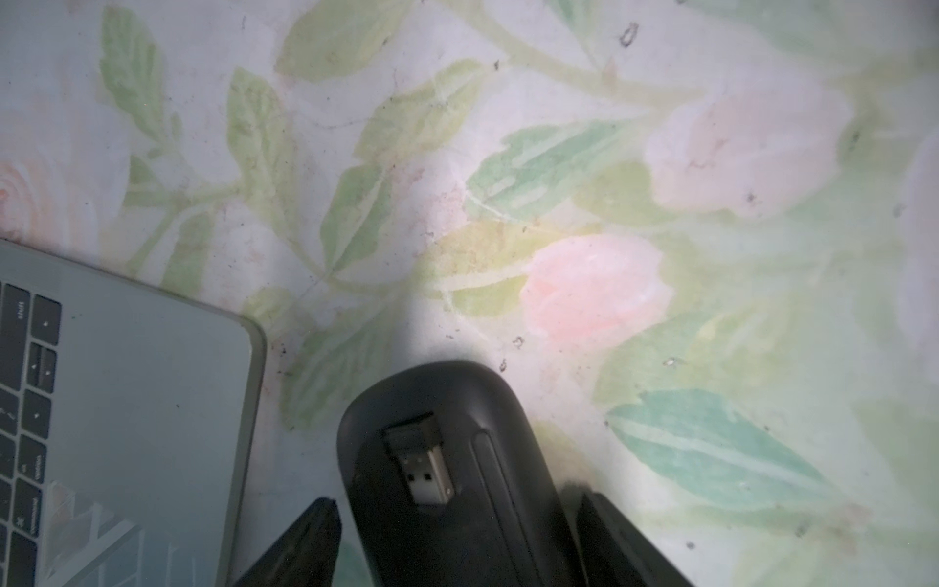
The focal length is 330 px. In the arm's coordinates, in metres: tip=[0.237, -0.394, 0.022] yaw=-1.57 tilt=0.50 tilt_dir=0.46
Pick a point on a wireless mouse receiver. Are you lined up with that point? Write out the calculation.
Wireless mouse receiver: at (422, 466)
Where the gripper would land: (459, 501)
Error right in the image ≈ -0.004 m
Error up in the image ≈ 0.018 m
Image right, in the arm's axes = (cos(yaw), sin(yaw)) = (cos(-1.57), sin(-1.57)) = (0.001, -1.000)
Image up, in the arm's axes = (-sin(yaw), cos(yaw)) = (1.000, 0.001)
Move = error right * image right + error up * image up = -0.004 * (0.001, -1.000) + 0.018 * (1.000, 0.001) = (0.018, 0.004) m
Goal = tip + move = (0.237, -0.394) + (0.018, 0.004) = (0.255, -0.390) m
Length of the move = sqrt(0.018^2 + 0.004^2) = 0.018 m
Lined up (within 0.02 m)? 0.018 < 0.02, so yes
